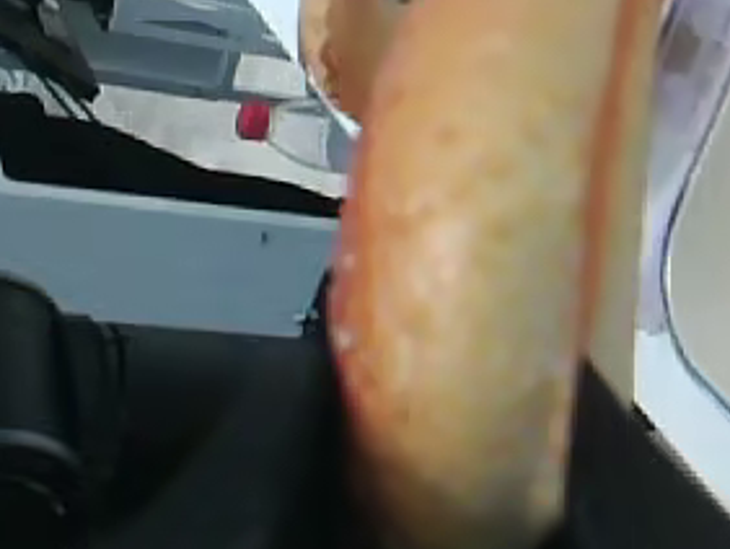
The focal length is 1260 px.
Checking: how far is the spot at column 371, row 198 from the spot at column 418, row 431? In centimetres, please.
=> 2.0
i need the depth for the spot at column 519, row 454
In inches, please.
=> 3.9
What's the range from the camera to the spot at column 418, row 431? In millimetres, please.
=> 100
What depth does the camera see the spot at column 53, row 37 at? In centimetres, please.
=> 125.5
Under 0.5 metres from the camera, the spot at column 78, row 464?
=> Yes
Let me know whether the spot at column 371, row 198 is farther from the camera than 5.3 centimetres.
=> Yes
